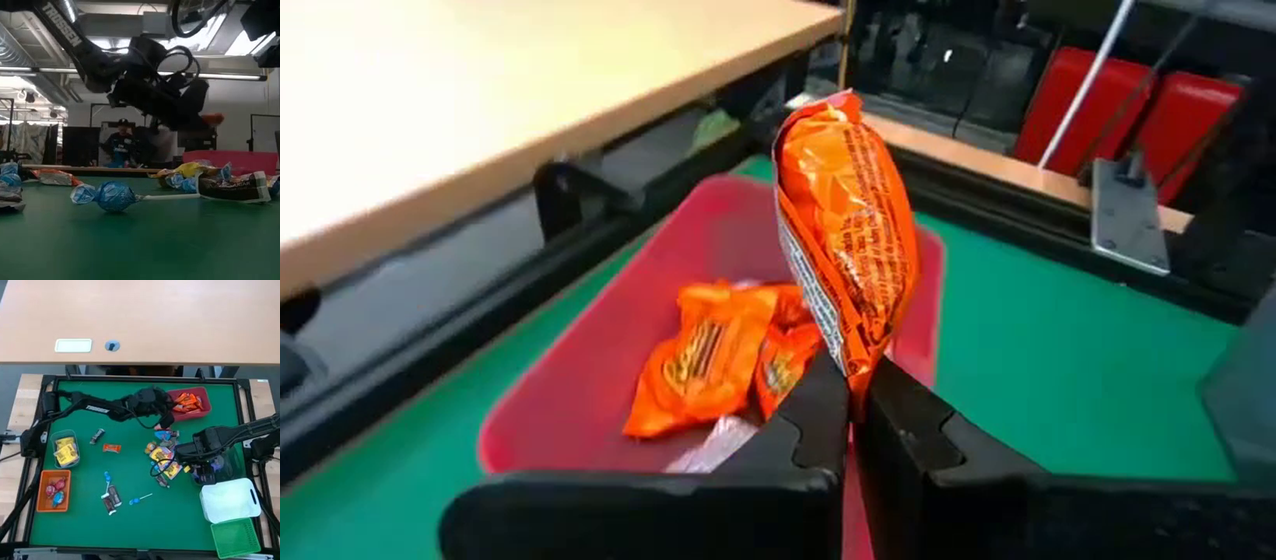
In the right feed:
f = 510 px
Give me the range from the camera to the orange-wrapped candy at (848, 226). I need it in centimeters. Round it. 9
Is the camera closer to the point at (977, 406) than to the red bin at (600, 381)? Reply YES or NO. NO
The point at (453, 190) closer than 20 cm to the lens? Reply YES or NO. NO
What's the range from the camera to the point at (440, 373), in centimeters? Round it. 23
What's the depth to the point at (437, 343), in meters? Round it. 0.22
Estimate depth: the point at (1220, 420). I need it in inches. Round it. 10
